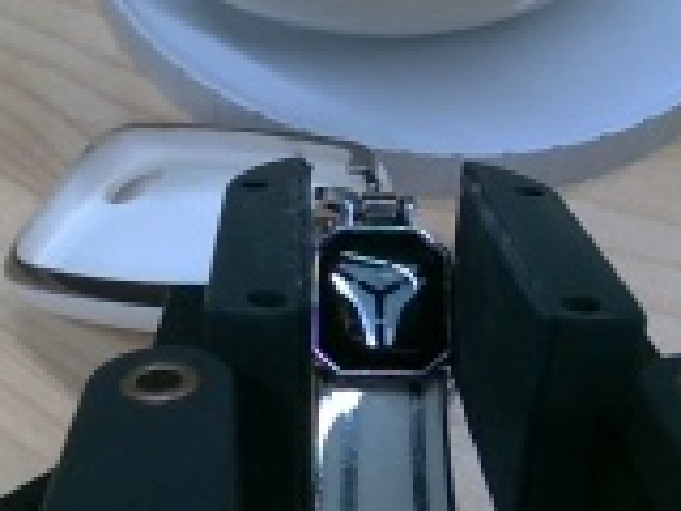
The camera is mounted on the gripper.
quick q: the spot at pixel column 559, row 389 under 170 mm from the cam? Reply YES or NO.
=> YES
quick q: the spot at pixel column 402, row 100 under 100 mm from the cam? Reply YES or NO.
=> NO
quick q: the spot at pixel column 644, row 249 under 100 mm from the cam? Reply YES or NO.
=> NO
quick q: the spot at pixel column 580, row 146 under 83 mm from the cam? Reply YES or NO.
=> NO
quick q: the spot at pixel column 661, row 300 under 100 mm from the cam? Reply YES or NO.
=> NO
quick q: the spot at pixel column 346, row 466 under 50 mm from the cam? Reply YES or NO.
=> NO
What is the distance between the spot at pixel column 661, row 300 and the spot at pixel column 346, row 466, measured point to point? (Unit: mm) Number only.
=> 115
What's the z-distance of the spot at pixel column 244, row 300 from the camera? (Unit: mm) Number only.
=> 79
